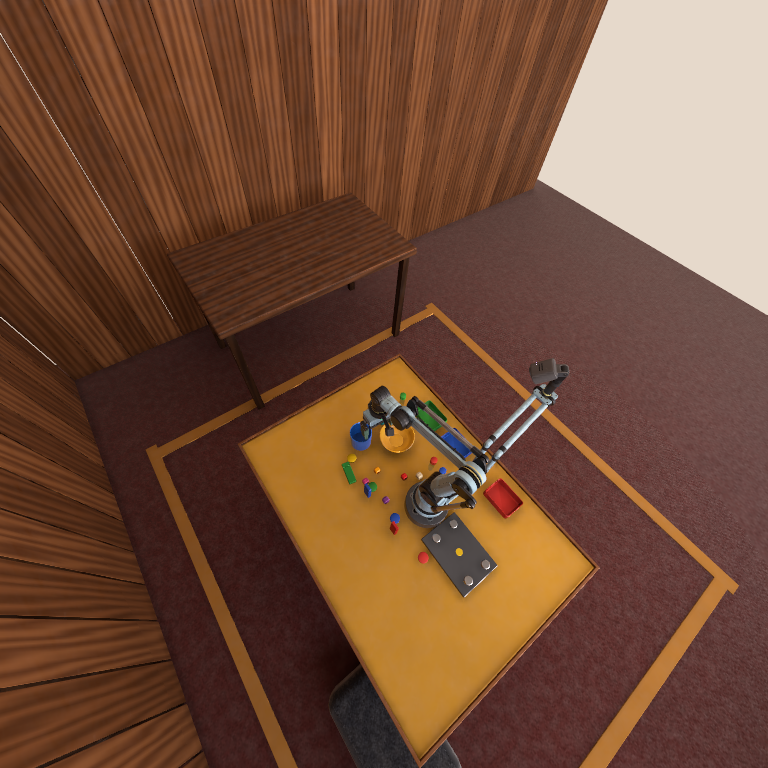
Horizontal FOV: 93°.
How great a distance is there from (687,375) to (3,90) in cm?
406.7

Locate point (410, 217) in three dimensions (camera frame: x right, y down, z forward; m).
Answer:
(0.233, -1.466, 3.213)

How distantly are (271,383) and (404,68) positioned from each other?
7.056ft

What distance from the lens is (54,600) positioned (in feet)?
3.825

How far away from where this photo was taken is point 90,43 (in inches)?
56.67

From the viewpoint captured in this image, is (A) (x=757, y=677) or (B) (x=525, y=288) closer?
(A) (x=757, y=677)

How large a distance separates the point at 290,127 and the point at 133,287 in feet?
4.344

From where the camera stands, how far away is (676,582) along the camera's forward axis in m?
1.922

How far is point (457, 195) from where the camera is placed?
3.384 m

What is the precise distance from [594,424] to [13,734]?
2.802 metres

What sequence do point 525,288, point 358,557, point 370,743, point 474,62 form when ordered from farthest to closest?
point 525,288 → point 474,62 → point 370,743 → point 358,557

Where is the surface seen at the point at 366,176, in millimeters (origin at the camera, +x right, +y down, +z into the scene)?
(-127, -1502, 2642)

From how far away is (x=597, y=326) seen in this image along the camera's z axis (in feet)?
9.626

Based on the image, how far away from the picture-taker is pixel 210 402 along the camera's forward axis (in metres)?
2.357

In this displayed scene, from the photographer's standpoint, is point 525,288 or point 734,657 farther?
point 525,288

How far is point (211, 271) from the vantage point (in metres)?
1.913

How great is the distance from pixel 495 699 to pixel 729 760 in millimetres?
996

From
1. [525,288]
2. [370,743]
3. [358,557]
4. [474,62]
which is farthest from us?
[525,288]

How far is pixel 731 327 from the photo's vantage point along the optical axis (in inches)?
118.69

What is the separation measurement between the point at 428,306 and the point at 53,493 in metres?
2.478

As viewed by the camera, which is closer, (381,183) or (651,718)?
(651,718)

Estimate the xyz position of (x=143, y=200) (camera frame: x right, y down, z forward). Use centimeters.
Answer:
(-128.9, -98.3, 195.5)

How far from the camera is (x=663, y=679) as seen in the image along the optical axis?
1.681 meters
